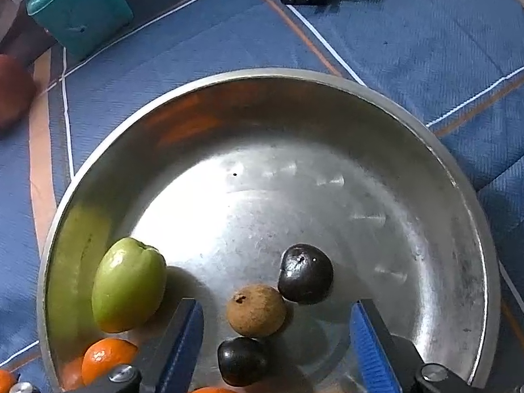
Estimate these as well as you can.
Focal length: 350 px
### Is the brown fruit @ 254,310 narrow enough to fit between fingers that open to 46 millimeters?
yes

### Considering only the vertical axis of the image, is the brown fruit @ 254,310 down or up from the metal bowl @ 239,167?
down

